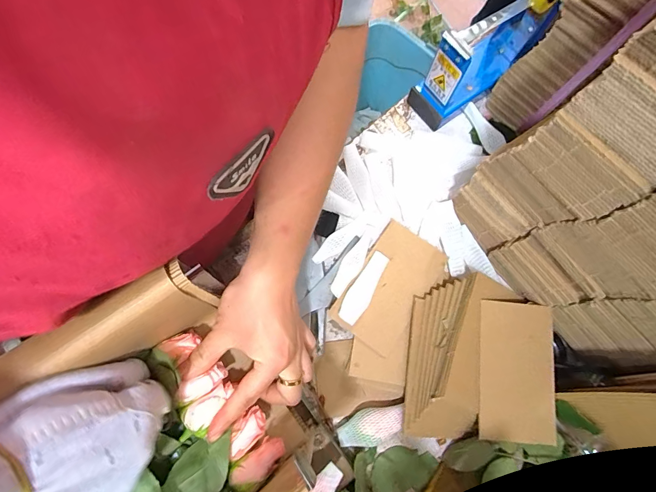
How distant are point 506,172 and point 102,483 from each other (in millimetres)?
373

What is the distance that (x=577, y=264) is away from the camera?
1.032ft

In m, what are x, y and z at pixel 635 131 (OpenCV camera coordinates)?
(0.189, -0.070, 0.215)

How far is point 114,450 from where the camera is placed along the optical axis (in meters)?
0.20

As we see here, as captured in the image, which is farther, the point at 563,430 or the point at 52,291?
the point at 563,430

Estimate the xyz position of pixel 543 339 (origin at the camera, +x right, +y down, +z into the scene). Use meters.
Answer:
(0.230, 0.100, 0.376)

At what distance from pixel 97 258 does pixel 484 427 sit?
1.236ft

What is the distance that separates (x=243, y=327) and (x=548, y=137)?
271mm

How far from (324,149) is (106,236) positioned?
17.0 cm

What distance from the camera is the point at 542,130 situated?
0.26 meters

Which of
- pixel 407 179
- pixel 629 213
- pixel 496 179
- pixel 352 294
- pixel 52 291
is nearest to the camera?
pixel 52 291

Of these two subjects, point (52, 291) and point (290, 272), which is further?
point (290, 272)

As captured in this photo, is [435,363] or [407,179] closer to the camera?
[435,363]

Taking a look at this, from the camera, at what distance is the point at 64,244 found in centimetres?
12.5

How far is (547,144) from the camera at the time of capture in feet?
0.87

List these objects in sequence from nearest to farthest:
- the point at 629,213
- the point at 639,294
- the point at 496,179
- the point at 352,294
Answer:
1. the point at 629,213
2. the point at 639,294
3. the point at 496,179
4. the point at 352,294

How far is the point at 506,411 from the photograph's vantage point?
0.36 metres

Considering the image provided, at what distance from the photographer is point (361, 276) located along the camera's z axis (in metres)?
0.39

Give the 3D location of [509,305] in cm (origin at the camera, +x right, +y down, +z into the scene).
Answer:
(19.7, 6.5, 38.1)

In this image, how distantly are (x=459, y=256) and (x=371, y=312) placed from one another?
12.8cm

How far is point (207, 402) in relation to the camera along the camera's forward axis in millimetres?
274

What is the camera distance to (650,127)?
208mm

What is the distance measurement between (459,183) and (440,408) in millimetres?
269
